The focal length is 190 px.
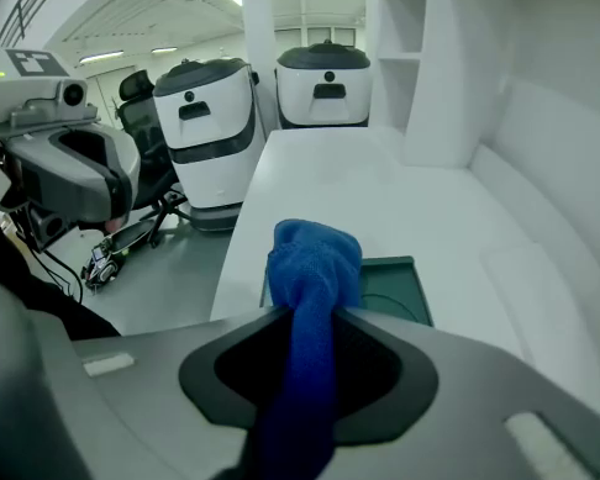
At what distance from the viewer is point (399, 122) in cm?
52.7

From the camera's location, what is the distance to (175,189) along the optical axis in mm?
1450

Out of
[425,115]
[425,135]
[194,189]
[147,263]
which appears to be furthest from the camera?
[147,263]

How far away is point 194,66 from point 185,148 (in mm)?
437

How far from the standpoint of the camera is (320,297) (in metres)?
0.10

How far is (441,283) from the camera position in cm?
21.5

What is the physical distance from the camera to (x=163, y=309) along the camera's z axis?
104.5 cm

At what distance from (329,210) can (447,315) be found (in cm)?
23.9

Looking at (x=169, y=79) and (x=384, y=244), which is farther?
(x=169, y=79)

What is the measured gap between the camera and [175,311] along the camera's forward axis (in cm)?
103.7

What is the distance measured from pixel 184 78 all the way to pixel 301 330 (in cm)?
109.5

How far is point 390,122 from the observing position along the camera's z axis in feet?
1.75

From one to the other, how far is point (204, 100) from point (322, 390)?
108.6 centimetres

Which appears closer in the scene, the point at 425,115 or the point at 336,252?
the point at 336,252

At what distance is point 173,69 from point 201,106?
247mm

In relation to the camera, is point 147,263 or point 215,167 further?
point 147,263

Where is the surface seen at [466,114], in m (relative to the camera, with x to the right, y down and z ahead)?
(0.380, -0.279, 0.275)

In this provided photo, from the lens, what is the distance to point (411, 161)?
0.39m

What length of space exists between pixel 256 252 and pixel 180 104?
95.2 centimetres

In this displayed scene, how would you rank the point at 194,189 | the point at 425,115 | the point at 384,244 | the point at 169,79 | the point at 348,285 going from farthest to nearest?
the point at 194,189, the point at 169,79, the point at 425,115, the point at 384,244, the point at 348,285

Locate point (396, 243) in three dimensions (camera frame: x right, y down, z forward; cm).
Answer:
(14.7, 0.8, 26.5)

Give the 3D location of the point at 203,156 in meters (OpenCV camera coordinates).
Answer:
(-0.551, -0.455, 0.928)

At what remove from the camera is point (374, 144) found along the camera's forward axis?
18.90 inches
